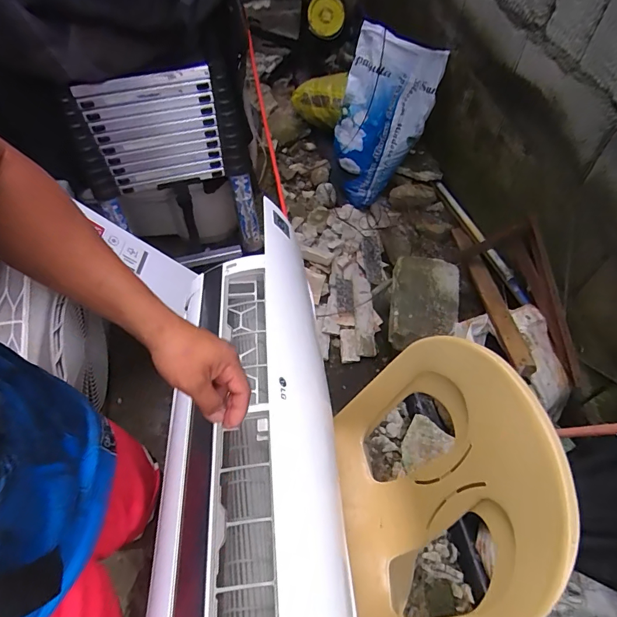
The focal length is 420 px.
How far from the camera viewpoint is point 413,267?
1386 mm

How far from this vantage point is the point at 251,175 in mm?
1343

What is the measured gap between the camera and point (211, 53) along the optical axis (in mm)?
1115

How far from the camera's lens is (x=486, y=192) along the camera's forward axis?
148.4cm

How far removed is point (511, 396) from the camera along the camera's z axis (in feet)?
1.72

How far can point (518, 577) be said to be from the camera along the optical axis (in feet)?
1.53

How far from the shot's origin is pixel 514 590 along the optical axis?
461 millimetres

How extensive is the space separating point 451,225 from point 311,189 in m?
0.64

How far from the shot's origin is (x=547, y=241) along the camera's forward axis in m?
1.20

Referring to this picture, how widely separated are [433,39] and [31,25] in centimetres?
139.6

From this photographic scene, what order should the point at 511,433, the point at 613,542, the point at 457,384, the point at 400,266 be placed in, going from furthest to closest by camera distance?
the point at 400,266
the point at 613,542
the point at 457,384
the point at 511,433

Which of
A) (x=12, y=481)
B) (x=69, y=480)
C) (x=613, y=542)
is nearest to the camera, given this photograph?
(x=12, y=481)

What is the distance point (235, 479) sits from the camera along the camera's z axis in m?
0.66

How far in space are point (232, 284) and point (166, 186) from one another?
1.870 feet

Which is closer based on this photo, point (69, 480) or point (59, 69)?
point (69, 480)

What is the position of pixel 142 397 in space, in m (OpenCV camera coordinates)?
(-0.537, 0.287, 1.339)

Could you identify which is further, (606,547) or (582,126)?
(582,126)

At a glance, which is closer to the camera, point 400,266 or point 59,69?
point 59,69

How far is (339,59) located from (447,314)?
1.68m

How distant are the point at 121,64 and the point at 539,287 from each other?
129.2cm

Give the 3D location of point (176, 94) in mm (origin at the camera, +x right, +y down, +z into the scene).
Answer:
(-349, -568, 1103)

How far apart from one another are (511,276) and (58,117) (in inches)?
55.26

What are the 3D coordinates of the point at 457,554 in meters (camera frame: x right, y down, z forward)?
(0.407, 0.671, 1.134)
